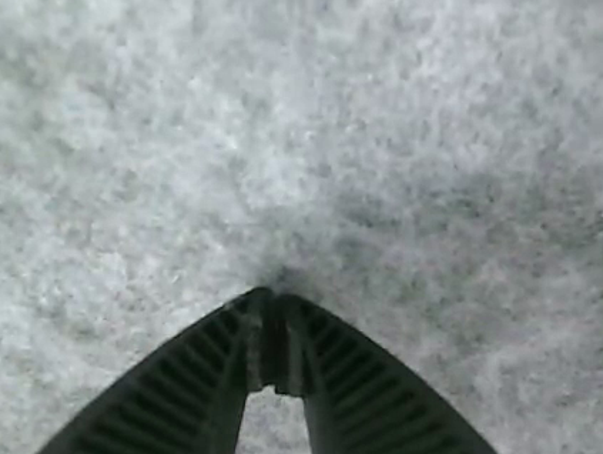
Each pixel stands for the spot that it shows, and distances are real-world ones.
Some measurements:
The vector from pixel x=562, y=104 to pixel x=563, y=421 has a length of 6.6 cm.
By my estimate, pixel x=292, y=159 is 11.2 cm from the camera.
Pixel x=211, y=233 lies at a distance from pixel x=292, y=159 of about 2.1 cm.
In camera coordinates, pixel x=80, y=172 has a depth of 11.5 cm.
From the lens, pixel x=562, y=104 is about 10.6 cm away.
